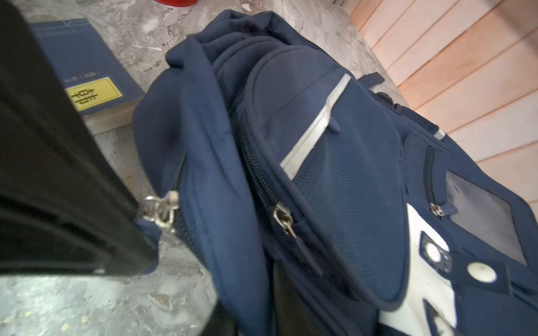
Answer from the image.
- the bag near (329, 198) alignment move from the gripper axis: Right: 4.6 cm, then up: 1.8 cm
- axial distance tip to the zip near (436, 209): 10.8 cm
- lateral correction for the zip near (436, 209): Right
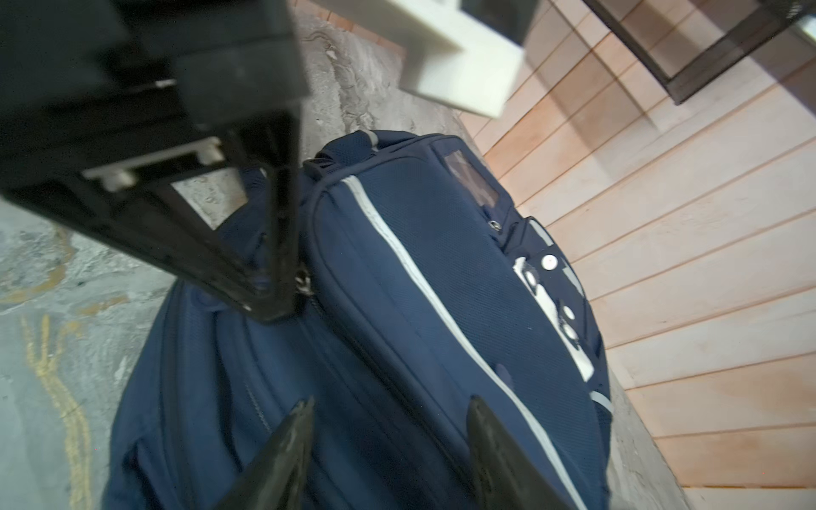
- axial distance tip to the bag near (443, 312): 6.8 cm
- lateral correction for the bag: Right
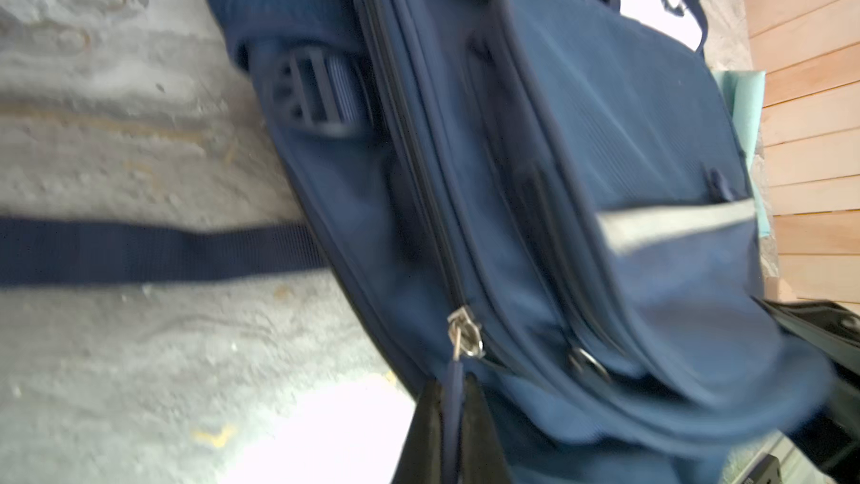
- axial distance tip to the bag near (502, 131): 3.8 cm
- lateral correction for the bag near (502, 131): Right
